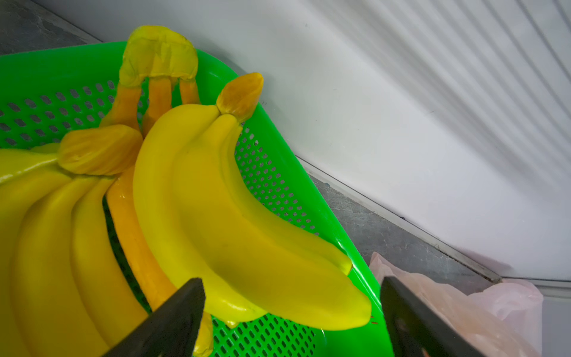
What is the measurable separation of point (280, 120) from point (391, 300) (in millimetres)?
239

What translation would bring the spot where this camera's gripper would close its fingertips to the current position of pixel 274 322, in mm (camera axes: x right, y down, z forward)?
(-16, 101, 126)

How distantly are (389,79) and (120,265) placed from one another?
296mm

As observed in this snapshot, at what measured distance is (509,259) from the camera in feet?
1.52

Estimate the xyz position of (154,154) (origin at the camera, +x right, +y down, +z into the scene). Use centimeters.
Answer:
(-8.4, -1.3, 12.6)

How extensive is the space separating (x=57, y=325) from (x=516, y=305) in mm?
693

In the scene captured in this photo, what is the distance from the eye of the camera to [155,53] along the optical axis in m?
0.13

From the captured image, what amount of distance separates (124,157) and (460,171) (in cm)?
38.7

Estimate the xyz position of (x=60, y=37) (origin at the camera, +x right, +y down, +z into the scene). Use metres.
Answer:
(-0.249, -0.142, 0.218)

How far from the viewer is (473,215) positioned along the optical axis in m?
0.36

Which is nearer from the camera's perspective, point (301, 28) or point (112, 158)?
point (112, 158)

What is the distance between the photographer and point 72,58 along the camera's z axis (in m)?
0.13

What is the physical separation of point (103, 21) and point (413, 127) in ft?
1.23

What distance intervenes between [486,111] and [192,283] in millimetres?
297

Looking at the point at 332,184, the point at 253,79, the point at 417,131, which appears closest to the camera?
the point at 253,79

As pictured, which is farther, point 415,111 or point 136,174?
point 415,111

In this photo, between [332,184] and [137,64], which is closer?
[137,64]

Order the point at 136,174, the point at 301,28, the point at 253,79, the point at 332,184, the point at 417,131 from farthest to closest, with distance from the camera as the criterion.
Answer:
the point at 332,184 > the point at 417,131 > the point at 301,28 > the point at 253,79 > the point at 136,174

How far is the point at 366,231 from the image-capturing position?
341mm

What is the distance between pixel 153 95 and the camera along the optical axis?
0.487 ft

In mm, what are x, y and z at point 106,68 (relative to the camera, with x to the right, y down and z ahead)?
(-132, -74, 146)

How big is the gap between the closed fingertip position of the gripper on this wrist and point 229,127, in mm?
107

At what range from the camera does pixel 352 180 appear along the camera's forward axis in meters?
0.35

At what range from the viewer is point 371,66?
0.20m

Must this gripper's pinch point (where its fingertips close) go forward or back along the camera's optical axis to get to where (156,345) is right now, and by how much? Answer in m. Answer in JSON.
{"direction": "back", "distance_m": 0.032}

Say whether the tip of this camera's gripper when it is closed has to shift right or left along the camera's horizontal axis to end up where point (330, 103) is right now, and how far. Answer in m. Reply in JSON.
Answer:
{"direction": "right", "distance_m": 0.052}

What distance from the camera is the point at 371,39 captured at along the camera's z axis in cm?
18.2
